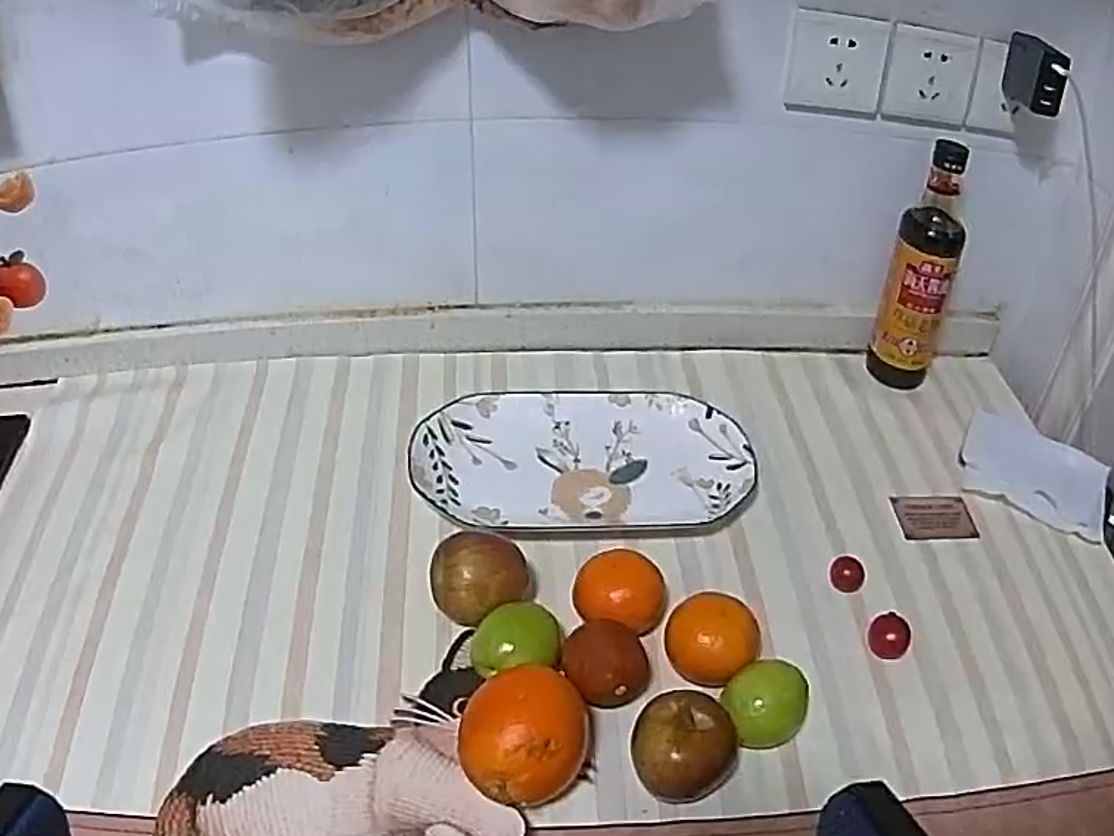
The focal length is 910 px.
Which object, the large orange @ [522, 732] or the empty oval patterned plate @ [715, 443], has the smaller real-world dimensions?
The large orange

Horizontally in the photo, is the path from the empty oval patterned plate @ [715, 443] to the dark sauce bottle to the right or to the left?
Right

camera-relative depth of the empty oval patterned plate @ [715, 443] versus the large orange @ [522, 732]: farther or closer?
Farther

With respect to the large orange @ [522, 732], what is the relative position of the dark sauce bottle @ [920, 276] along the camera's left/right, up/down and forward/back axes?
Right by 14.7 in, up by 13.0 in, forward by 8.0 in

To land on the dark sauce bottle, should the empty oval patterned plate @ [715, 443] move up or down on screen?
Up

